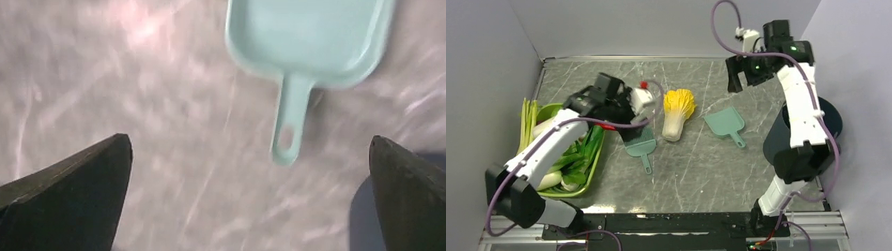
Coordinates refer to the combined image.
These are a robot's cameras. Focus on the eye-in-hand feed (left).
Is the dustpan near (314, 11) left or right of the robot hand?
For the dustpan near (314, 11), it's right.
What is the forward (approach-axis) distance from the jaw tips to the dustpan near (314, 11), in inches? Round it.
Around 9 inches to go.
